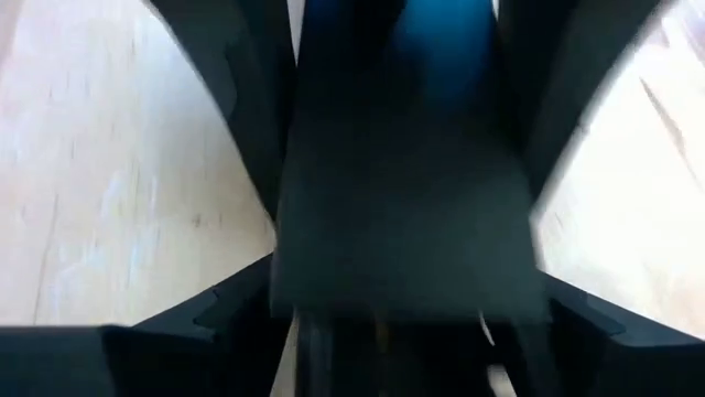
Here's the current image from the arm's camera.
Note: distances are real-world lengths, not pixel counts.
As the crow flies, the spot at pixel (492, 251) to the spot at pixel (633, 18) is 47 millimeters.
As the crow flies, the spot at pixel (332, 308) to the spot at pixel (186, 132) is 96 millimeters.
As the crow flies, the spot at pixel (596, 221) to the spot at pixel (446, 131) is 99 millimeters.
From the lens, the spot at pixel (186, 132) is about 127 millimeters away.
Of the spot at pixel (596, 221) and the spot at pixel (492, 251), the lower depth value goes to the spot at pixel (492, 251).
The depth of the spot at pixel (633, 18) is 61 millimeters.
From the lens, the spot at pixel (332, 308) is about 63 millimeters away.
